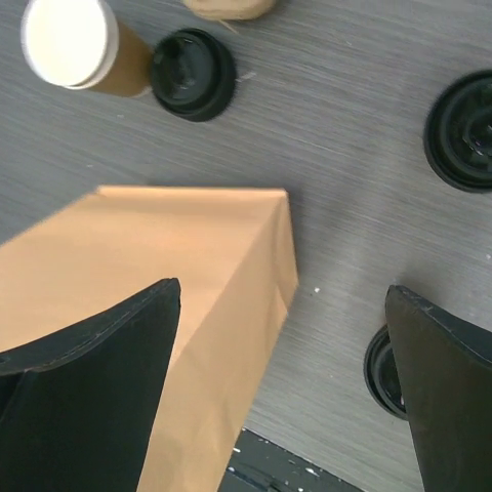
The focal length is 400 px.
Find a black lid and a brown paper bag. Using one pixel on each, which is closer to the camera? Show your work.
Black lid: pixel (488, 133), depth ≈ 28.3 cm
Brown paper bag: pixel (124, 238), depth ≈ 32.4 cm
Comparison: 28.3 < 32.4
Closer: black lid
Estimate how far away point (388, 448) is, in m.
0.432
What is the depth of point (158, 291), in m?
0.130
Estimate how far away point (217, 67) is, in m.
0.397
